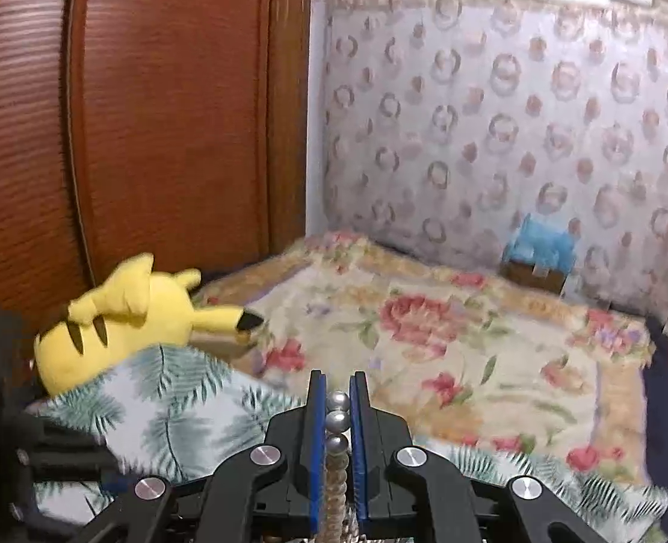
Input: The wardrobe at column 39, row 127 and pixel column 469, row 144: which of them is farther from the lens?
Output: pixel column 469, row 144
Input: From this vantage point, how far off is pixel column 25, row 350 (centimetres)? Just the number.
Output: 74.1
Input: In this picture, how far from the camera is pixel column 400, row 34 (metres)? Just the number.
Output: 1.754
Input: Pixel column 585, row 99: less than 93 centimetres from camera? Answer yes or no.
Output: No
